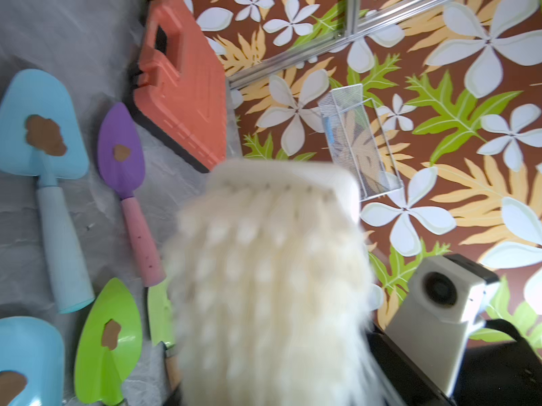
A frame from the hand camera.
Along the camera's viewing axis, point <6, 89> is 7.6 in out.
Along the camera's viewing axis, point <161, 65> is 12.3 in out.
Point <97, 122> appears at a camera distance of 10.5 in.
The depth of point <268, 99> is 29.9 in.
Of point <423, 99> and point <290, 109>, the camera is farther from point <290, 109>.
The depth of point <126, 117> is 11.3 in.
